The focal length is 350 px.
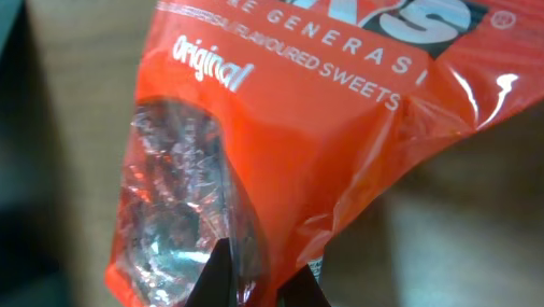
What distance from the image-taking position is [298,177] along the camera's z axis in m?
0.082

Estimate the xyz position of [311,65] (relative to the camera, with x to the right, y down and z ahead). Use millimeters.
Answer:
(10, -22, 86)

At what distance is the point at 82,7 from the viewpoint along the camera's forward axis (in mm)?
160

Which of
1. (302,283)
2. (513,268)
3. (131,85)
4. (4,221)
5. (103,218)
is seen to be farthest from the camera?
(4,221)

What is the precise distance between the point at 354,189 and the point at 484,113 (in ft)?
0.110

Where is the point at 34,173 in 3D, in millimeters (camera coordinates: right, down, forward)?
(-150, 13, 211)

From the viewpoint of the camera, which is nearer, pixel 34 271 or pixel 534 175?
pixel 534 175

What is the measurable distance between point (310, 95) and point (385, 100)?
1.7 centimetres

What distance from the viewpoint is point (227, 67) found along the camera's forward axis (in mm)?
91

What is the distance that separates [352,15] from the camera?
0.087m

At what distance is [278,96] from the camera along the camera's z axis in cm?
8.6

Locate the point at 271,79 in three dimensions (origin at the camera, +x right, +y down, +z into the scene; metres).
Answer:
(0.000, -0.019, 0.087)

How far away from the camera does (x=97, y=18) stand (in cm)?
15.7

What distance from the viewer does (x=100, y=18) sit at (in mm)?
155

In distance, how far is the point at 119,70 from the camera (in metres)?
0.155

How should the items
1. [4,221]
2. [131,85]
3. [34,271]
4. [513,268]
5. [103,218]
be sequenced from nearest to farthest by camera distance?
[513,268]
[131,85]
[103,218]
[34,271]
[4,221]

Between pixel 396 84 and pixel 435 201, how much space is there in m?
0.039

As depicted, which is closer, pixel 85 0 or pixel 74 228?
pixel 85 0

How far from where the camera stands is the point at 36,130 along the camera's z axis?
0.202 metres

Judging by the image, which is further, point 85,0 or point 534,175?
point 85,0

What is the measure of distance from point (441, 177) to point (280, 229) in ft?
0.162

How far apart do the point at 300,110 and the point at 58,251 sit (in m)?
0.204
